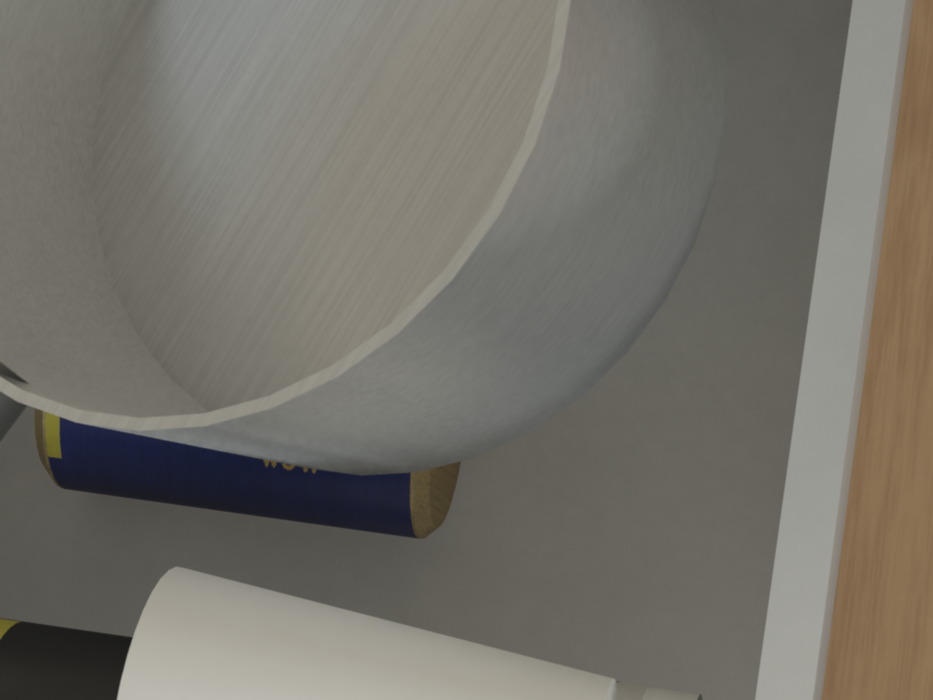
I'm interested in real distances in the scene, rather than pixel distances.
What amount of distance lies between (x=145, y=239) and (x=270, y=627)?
0.159 metres

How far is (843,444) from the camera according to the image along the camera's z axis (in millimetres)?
635

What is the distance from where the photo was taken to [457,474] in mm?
813

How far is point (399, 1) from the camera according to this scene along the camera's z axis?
2.356 feet

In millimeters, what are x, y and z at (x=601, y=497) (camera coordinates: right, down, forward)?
(42, 46, 812)

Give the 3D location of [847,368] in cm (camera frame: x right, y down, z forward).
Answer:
(9.4, 0.5, 64.2)

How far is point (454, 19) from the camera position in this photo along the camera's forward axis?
0.710 m

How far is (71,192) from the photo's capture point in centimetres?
73.9

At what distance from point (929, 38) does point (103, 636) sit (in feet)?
1.117

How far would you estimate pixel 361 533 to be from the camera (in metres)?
0.817

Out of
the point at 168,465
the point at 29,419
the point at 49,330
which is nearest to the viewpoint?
the point at 49,330

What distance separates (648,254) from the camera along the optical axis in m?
0.652

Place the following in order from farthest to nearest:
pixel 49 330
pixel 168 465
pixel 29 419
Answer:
pixel 29 419 → pixel 168 465 → pixel 49 330

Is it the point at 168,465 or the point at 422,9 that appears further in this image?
the point at 168,465

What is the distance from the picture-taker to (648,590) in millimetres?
800

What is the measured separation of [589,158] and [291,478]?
205 millimetres

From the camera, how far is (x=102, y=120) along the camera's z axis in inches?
29.61

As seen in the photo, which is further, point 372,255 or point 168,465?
point 168,465

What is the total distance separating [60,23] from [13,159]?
0.143ft

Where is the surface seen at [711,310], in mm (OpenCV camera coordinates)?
(78, -13, 828)

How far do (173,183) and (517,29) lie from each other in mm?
111

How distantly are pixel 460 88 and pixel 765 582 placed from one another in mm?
193
